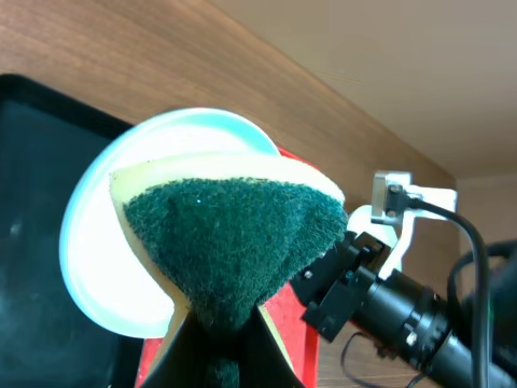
Measured at the fingertips, my distance to the sponge located at (233, 225) is 3 cm.
